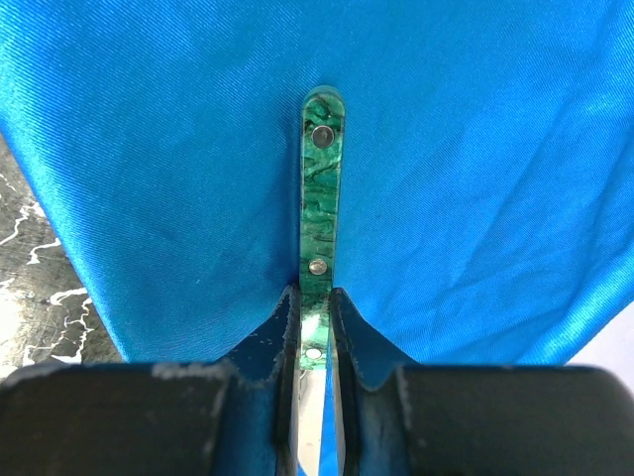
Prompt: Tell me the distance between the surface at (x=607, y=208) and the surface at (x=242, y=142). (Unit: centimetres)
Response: 17.0 centimetres

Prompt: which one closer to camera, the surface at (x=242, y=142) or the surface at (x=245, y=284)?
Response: The surface at (x=242, y=142)

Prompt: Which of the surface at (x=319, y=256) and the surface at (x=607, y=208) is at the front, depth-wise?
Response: The surface at (x=319, y=256)

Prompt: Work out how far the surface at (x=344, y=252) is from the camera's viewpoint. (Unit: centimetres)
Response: 14.1 centimetres

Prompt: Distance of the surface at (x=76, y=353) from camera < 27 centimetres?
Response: Yep

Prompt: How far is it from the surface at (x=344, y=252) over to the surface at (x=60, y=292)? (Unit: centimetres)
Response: 9.1 centimetres

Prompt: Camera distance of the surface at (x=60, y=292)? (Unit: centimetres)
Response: 11.7 centimetres

